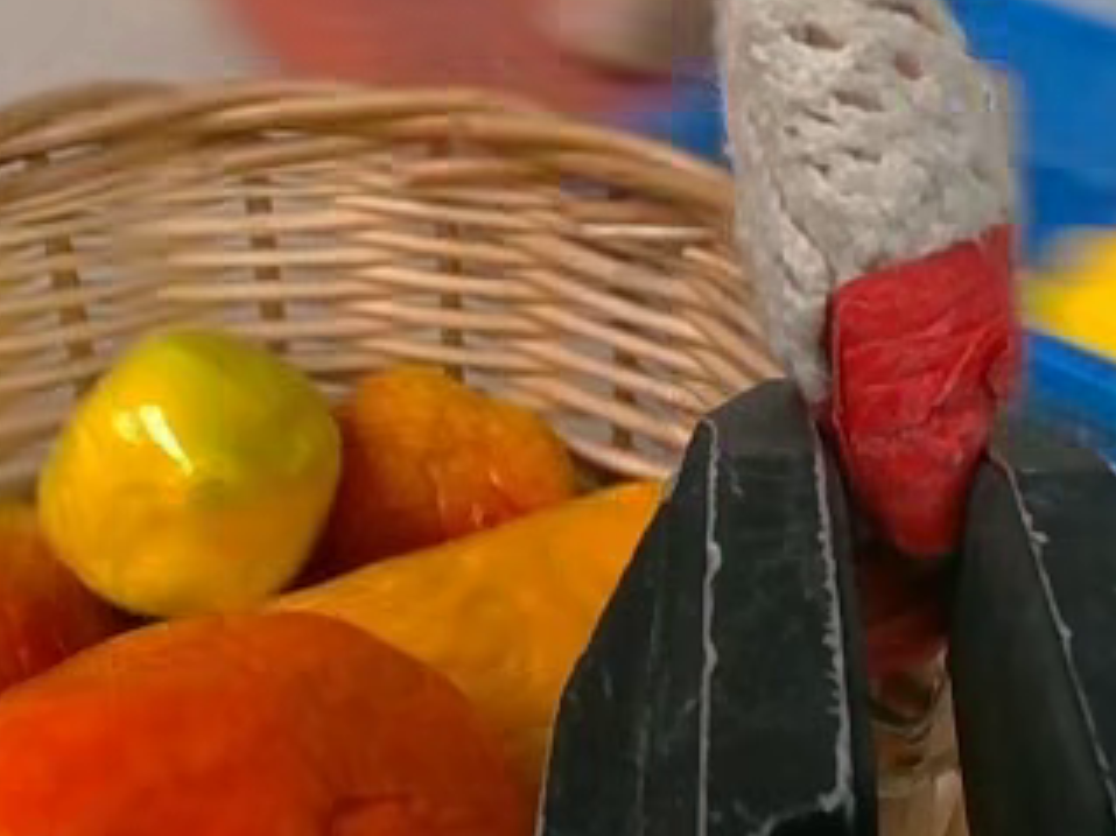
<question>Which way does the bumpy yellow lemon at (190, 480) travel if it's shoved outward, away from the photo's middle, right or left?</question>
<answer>Left.</answer>
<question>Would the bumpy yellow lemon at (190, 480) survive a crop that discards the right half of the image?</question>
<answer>Yes.</answer>
